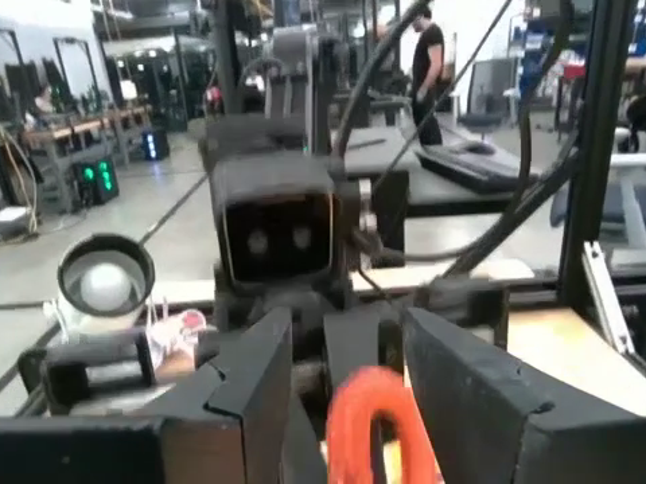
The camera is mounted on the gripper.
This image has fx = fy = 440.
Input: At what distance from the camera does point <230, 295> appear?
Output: about 18.1 centimetres
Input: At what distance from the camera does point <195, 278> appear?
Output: about 287.9 centimetres
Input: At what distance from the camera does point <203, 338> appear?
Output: about 15.6 centimetres
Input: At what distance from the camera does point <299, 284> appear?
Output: about 18.5 centimetres
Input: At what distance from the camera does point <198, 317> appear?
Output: about 63.5 centimetres
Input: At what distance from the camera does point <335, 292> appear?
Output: about 18.9 centimetres
